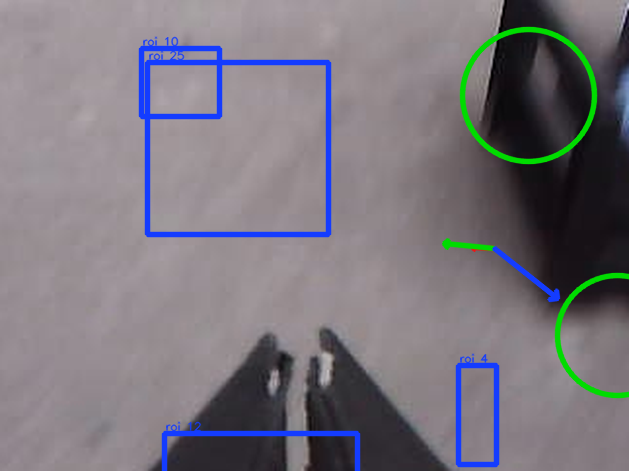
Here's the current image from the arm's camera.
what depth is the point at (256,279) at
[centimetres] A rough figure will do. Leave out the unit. 31
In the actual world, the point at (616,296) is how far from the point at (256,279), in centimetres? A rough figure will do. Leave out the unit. 12
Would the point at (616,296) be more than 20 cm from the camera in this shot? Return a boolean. true
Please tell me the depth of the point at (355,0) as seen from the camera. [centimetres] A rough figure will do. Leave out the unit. 51
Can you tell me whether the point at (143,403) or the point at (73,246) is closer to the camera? point at (143,403)
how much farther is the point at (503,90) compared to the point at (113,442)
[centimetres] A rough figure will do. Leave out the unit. 12
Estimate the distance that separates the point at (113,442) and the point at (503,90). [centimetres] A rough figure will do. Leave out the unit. 22
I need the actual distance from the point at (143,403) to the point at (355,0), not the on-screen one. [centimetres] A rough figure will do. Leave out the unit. 31
